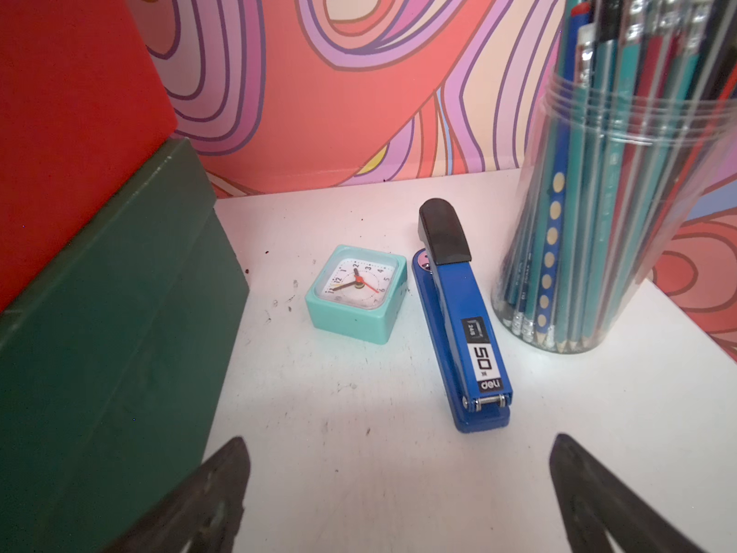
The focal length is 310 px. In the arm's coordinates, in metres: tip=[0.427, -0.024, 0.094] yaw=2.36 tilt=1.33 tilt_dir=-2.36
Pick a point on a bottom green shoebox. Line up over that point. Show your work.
Bottom green shoebox: at (99, 307)
Spot straight below the gripper: (403, 529)
Offset right in the image ≈ -0.108 m
Offset up in the image ≈ 0.036 m
Image right, in the arm's axes = (cos(yaw), sin(yaw)) = (cos(2.36), sin(2.36)) = (-0.710, 0.704)
Image up, in the arm's axes = (-sin(yaw), cos(yaw)) = (-0.704, -0.710)
Move = offset right · image right + offset up · image up = -0.108 · (-0.710, 0.704) + 0.036 · (-0.704, -0.710) = (0.051, -0.102) m
New position = tip + move = (0.427, -0.024) + (0.051, -0.102) = (0.478, -0.126) m
Length of the move = √(0.051² + (-0.102)²) = 0.114 m
Lined up before moving (within 0.02 m)? 0.114 ≥ 0.02, so no
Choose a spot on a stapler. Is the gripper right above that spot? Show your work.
Stapler: at (457, 311)
Spot straight below the gripper: (403, 529)
Offset right in the image ≈ 0.032 m
Offset up in the image ≈ 0.090 m
Image right, in the arm's axes = (cos(yaw), sin(yaw)) = (cos(2.36), sin(2.36)) = (-0.710, 0.704)
Image up, in the arm's axes = (-sin(yaw), cos(yaw)) = (-0.704, -0.710)
Move = offset right · image right + offset up · image up = 0.032 · (-0.710, 0.704) + 0.090 · (-0.704, -0.710) = (-0.086, -0.041) m
New position = tip + move = (0.427, -0.024) + (-0.086, -0.041) = (0.341, -0.065) m
Length of the move = √((-0.086)² + (-0.041)²) = 0.095 m
Lined up (within 0.02 m)? 0.095 ≥ 0.02, so no
